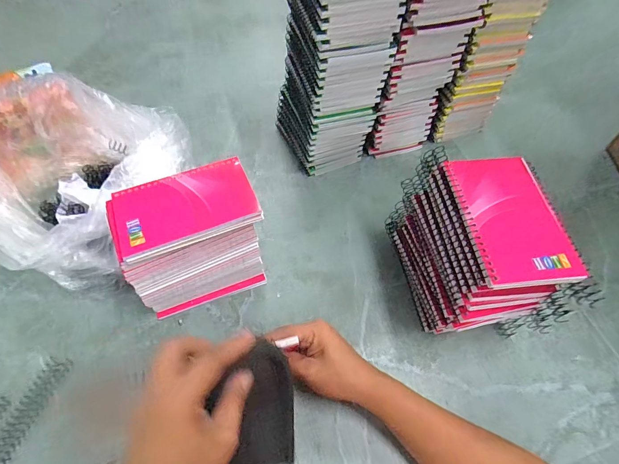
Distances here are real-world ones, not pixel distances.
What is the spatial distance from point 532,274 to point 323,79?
0.294 metres

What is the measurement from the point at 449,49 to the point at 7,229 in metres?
0.557

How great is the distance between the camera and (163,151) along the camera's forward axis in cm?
43.3

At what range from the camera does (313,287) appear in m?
0.437

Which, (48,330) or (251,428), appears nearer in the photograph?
(251,428)

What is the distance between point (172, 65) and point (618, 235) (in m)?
0.781

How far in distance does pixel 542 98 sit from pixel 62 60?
0.904 meters

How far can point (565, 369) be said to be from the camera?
1.285ft

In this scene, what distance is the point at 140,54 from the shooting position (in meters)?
0.701

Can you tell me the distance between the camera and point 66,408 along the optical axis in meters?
0.368

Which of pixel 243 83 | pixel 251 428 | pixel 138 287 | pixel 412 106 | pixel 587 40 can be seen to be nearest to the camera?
pixel 251 428

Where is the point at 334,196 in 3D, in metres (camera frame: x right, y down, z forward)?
(0.036, -0.052, 0.516)

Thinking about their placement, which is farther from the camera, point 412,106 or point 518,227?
point 412,106

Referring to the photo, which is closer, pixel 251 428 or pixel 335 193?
pixel 251 428

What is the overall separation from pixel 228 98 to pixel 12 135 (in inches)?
12.21

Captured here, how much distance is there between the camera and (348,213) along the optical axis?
499mm

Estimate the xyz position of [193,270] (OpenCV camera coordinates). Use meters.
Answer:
(-0.122, 0.040, 0.377)

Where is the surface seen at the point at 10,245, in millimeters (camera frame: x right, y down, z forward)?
(-326, 15, 394)

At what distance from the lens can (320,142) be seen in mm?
490

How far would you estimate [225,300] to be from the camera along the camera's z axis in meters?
0.427

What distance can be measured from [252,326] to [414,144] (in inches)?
14.72

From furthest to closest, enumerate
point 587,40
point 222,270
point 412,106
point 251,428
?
point 587,40
point 412,106
point 222,270
point 251,428

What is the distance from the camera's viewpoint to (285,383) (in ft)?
1.015
